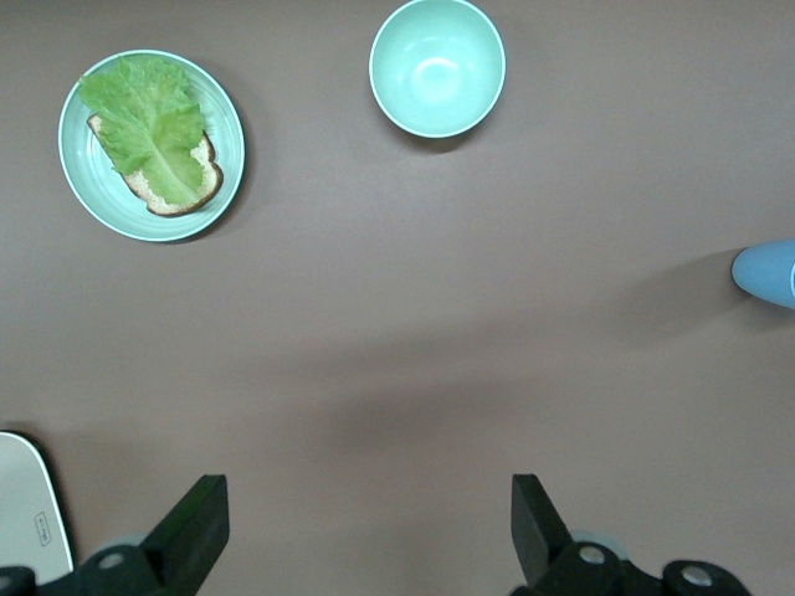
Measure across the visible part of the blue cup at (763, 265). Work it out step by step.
Physical size ≈ 6.0 cm
Edge pixels: (763, 243), (763, 298)
Size in the image = 298 - 243 = 55 px
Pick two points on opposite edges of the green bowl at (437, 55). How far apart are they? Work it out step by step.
Physical size ≈ 13.7 cm
Edge pixels: (369, 68), (504, 68)
Size in the image = 504 - 369 = 135 px
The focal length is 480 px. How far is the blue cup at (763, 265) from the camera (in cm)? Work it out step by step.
Distance from the camera = focal length × physical size / size in the image = 480 × 6.0 / 55 = 52.4 cm
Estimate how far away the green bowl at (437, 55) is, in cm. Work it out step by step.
Distance from the camera = focal length × physical size / size in the image = 480 × 13.7 / 135 = 48.7 cm
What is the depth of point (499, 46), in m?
0.47
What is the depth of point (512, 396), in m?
0.58
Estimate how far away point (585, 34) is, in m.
0.52
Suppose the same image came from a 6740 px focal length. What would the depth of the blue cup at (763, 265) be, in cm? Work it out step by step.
Distance from the camera = focal length × physical size / size in the image = 6740 × 6.0 / 55 = 735.3 cm
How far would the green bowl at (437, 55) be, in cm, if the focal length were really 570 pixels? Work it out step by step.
Distance from the camera = focal length × physical size / size in the image = 570 × 13.7 / 135 = 57.8 cm
